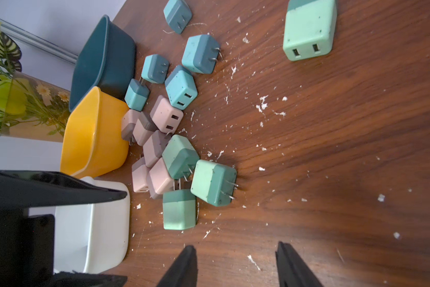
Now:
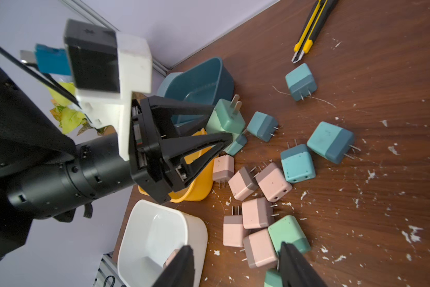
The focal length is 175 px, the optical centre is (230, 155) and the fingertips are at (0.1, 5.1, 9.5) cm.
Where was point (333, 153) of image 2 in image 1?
[198, 59]
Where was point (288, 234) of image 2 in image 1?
[175, 149]
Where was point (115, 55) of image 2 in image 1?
out of view
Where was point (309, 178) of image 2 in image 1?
[193, 97]
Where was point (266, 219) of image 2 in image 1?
[160, 148]
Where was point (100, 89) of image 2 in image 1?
out of view
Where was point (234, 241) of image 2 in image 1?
[140, 183]
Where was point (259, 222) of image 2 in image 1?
[154, 153]
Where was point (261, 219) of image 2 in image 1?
[156, 149]
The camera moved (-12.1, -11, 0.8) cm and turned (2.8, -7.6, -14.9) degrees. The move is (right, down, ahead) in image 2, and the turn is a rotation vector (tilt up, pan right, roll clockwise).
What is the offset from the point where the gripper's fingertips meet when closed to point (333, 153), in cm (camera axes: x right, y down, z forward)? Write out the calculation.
Same point in image 1: (198, 59)
Lens distortion: small
With the camera's turn undone = (198, 59) rotated by (-2.8, 7.6, 14.9) degrees = (246, 68)
Parallax in x = 246 − 333 = -87 px
Pixels from centre = 246 − 230 = 16 px
Depth = (focal length × move right − pixels from centre × move ahead) / parallax = (175 × (-12.1) − 16 × 0.8) / (-87) = (-2117.5 − 12.8) / (-87) = -2130.3 / (-87) = 24.5 cm
Right of the camera = (x − centre x) × depth / focal length = (333 − 230) × 24.5 / 175 = 14.4 cm
Down from the camera = (y − centre y) × depth / focal length = (153 − 155) × 24.5 / 175 = -0.3 cm
From the fingertips = (right, down, depth) − fingertips = (14.4, -0.3, 24.5) − (0.1, 5.1, 9.5) = (14.3, -5.4, 15.0) cm
Would the fingertips close on that exact spot? no
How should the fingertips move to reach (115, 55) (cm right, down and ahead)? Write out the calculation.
Same point in image 1: out of view, so can't triangulate
Depth by eye ≈ 11.5 cm
Right of the camera ≈ -7.6 cm
Down from the camera ≈ -6.2 cm
From the fingertips = (right, down, depth) − fingertips = (-7.6, -6.2, 11.5) − (0.1, 5.1, 9.5) = (-7.7, -11.3, 2.0) cm
Would the fingertips close on that exact spot? no
